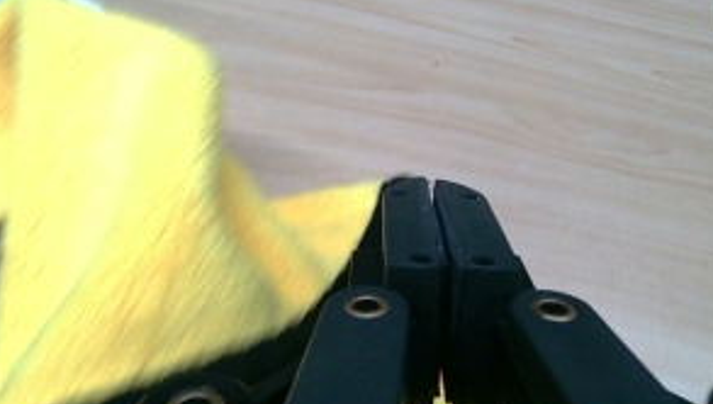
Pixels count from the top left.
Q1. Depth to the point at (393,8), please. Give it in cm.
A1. Around 30.3 centimetres.

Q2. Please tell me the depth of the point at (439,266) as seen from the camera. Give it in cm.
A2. It's 7.7 centimetres away.

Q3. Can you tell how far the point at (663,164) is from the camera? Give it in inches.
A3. Roughly 9.0 inches.

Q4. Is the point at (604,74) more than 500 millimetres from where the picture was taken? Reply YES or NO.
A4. NO

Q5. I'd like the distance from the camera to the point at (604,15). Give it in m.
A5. Approximately 0.305 metres.

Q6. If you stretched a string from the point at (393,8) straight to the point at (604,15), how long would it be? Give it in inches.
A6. Looks like 5.0 inches.

